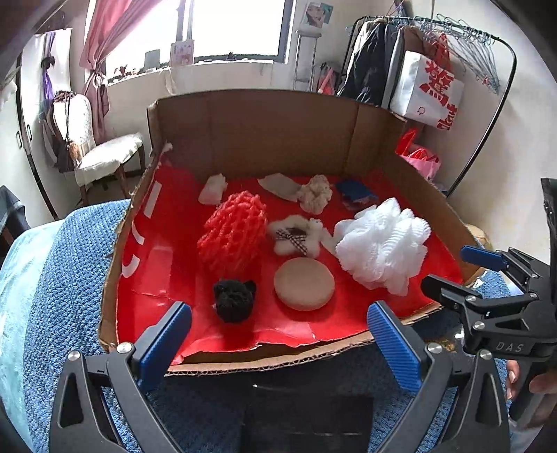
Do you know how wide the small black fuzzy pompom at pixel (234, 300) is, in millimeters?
30 mm

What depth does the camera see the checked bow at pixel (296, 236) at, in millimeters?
219 mm

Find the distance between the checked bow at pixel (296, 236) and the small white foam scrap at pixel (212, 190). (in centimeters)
13.2 cm

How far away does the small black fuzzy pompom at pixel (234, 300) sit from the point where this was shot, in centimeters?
15.0 cm

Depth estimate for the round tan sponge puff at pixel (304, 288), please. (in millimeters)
184 mm

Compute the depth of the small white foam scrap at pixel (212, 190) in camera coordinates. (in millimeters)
268 mm

